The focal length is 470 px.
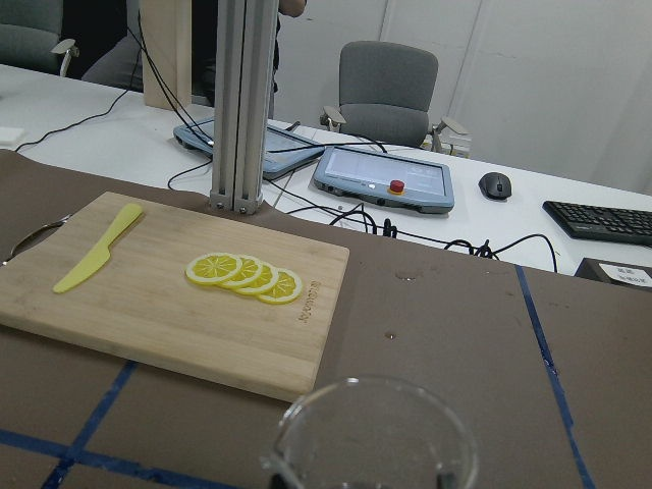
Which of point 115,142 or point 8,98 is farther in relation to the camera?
point 8,98

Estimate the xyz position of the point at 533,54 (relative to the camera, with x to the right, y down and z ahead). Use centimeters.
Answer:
(98.3, -89.9, 224.3)

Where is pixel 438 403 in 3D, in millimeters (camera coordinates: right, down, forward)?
(100, 145, 423)

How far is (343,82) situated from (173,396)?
1.785 m

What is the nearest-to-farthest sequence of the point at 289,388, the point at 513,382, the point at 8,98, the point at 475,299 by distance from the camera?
the point at 289,388, the point at 513,382, the point at 475,299, the point at 8,98

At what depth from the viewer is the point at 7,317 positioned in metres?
0.418

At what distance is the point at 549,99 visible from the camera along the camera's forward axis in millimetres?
2337

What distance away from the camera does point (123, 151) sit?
100.6cm

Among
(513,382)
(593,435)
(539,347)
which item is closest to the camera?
(593,435)

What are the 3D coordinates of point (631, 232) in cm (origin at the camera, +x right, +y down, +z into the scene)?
(65.3, -2.2, 101.0)

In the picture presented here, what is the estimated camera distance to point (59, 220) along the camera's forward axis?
0.578m

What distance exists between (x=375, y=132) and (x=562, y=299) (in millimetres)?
1512

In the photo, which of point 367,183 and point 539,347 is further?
point 367,183

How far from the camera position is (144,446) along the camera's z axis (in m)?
0.351

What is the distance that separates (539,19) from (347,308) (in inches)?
86.50

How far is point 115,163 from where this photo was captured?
951mm

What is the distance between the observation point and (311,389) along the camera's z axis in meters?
0.405

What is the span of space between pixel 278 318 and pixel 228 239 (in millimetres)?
146

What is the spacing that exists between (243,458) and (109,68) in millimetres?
1394

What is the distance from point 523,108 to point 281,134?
1.706m

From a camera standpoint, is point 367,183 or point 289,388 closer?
point 289,388

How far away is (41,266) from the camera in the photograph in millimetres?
475

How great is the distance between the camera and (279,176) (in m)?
1.012
